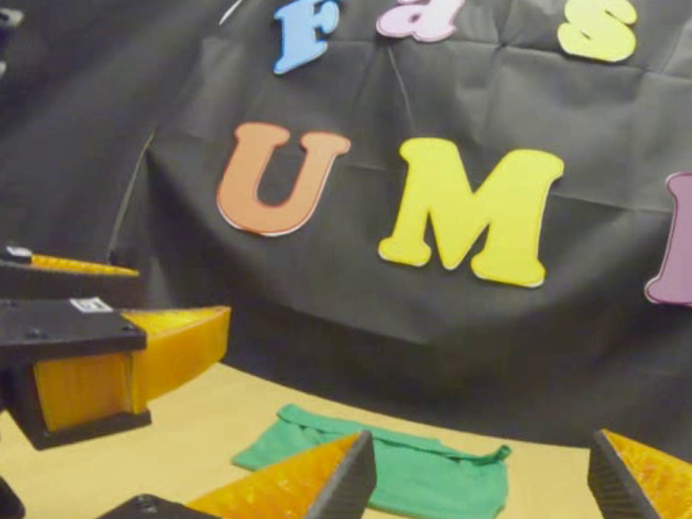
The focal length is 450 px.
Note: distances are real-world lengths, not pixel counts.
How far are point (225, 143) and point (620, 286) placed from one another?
100.9 centimetres

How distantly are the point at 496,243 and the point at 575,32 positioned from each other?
2.067 feet

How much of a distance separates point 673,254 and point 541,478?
21.24 inches

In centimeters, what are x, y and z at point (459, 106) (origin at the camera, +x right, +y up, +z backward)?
(23.4, 38.4, -88.9)

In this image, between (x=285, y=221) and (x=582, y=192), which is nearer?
(x=582, y=192)

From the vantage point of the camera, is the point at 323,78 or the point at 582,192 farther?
the point at 323,78

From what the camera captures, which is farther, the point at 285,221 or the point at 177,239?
the point at 177,239

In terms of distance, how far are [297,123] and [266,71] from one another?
0.260m

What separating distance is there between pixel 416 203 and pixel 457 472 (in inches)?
23.24

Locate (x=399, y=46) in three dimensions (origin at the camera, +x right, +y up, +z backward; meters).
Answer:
(0.099, 0.604, -0.984)

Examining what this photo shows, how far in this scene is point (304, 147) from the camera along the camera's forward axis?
1.024 metres

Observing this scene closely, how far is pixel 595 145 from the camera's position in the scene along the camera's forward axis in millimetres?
757

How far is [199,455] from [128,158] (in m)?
0.867

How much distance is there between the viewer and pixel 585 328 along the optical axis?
0.729 m

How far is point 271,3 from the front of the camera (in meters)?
1.213

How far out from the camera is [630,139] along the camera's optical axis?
72.9cm

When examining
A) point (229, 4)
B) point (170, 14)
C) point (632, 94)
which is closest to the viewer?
point (632, 94)

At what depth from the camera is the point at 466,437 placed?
75.9 cm

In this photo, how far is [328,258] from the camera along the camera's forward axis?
0.941 m

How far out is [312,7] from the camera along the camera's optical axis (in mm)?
1141

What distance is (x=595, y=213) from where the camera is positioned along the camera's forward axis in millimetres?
732

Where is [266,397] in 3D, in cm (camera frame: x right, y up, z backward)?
(-17.5, -30.5, -83.5)

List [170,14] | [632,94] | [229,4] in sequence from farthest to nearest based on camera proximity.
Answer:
[229,4] > [170,14] > [632,94]
